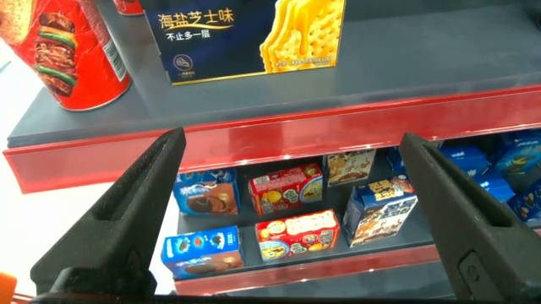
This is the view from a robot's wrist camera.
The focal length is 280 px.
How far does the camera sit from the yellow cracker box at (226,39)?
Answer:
~22.1 cm
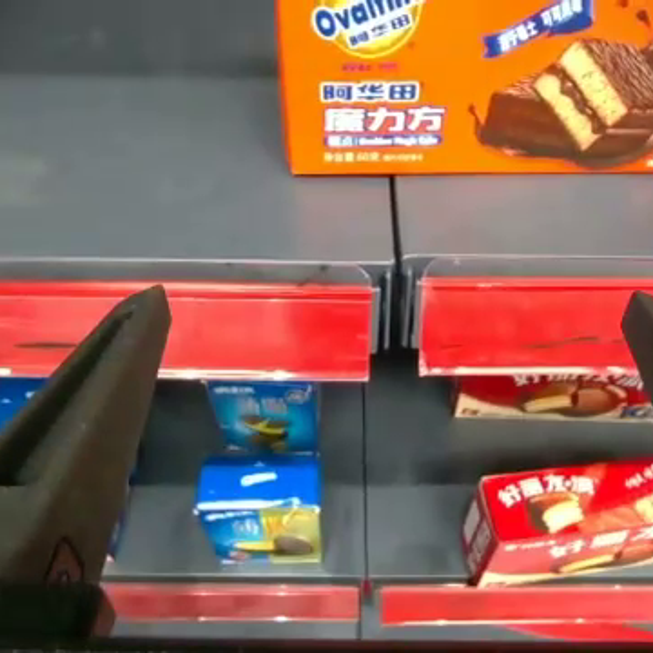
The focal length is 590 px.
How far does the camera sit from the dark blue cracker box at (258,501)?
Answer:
~47.3 cm
